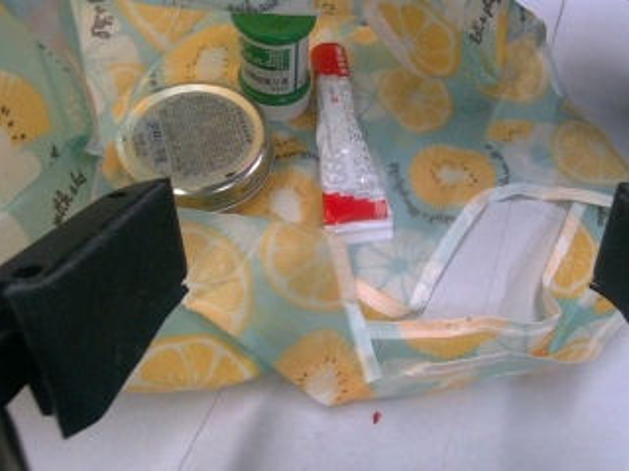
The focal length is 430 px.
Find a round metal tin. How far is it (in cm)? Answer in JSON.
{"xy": [195, 142], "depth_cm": 19.9}
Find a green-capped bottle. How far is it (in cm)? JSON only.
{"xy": [274, 50], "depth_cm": 20.0}
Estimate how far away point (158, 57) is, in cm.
23.8
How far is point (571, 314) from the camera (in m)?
0.205
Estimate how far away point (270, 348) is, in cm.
16.4
